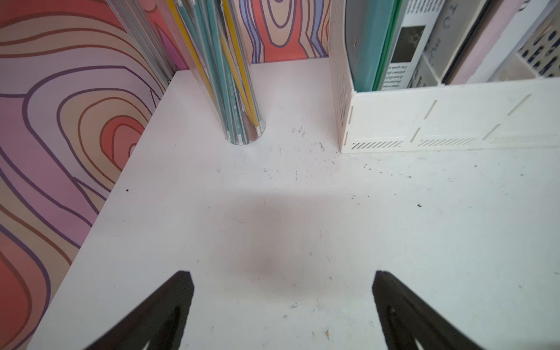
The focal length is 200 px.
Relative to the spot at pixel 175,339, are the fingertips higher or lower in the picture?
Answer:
higher
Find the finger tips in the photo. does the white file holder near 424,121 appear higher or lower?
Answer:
higher
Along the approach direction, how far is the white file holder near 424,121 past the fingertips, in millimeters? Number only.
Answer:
151
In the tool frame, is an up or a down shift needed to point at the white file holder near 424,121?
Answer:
up
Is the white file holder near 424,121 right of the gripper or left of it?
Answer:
right
